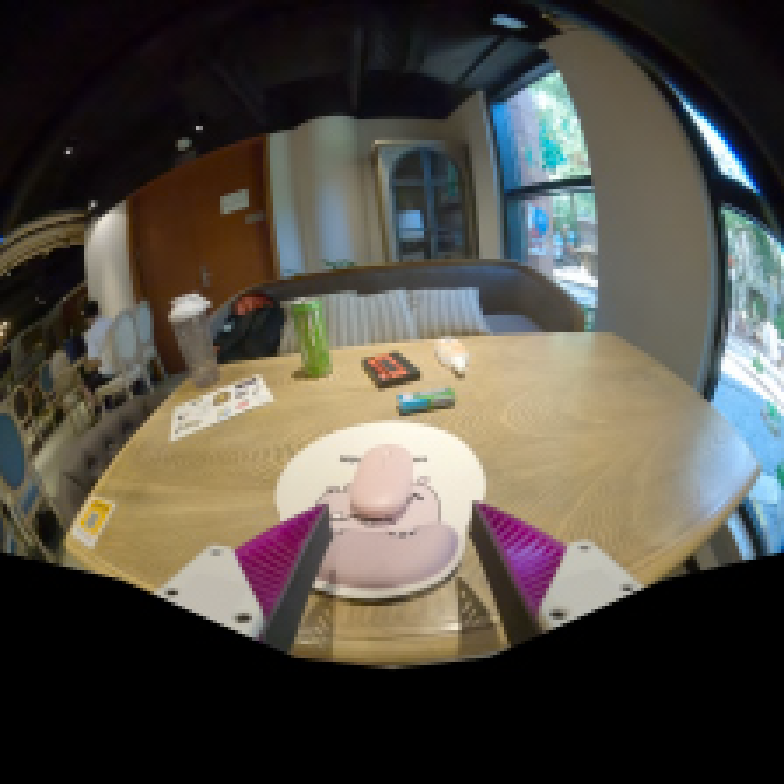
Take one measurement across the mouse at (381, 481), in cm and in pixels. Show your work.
True size ≈ 5.7 cm
Opposite edges: (355, 481), (411, 481)
Size in pixels = 411 − 355 = 56 px
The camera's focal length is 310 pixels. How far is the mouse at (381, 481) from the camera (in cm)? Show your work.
Depth = focal length × true size / size in pixels = 310 × 5.7 / 56 = 31.6 cm
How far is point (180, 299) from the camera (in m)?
0.525
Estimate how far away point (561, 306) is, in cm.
116.2
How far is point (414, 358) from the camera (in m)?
0.622
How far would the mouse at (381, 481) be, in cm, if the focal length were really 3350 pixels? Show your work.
Depth = focal length × true size / size in pixels = 3350 × 5.7 / 56 = 341.0 cm
